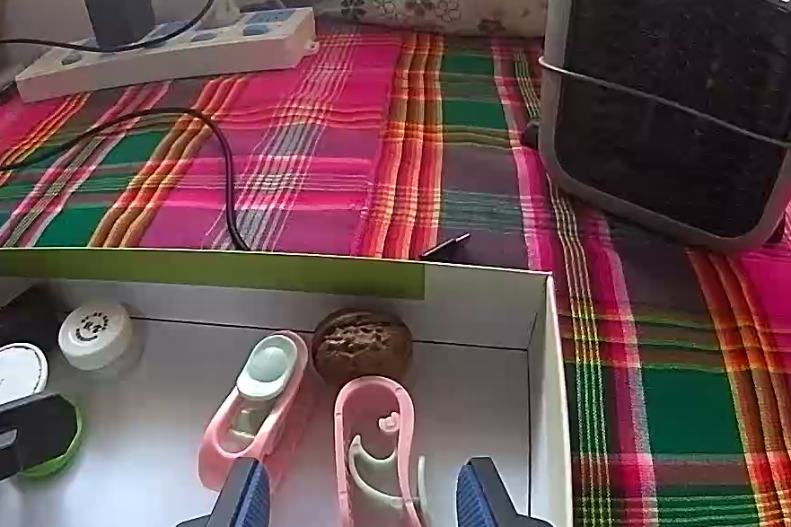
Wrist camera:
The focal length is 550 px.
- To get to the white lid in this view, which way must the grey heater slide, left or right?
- left
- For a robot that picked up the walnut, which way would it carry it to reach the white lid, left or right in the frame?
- left
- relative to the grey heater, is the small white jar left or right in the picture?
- left
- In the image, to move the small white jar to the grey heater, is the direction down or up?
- up
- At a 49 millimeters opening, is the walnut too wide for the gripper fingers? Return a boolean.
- false
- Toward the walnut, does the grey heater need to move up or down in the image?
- down
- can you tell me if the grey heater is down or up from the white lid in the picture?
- up
